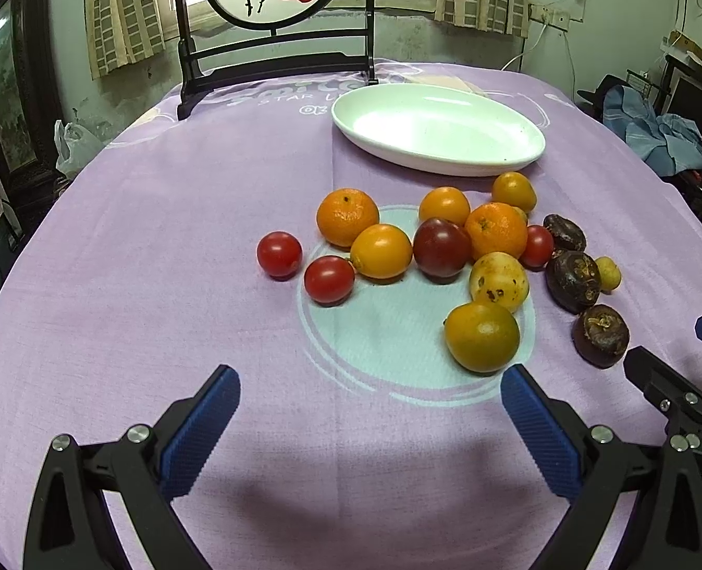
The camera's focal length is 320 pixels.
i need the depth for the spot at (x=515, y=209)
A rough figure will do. Around 0.20 metres
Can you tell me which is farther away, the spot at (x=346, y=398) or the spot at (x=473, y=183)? The spot at (x=473, y=183)
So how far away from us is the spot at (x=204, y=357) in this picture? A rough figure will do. Around 0.18 metres
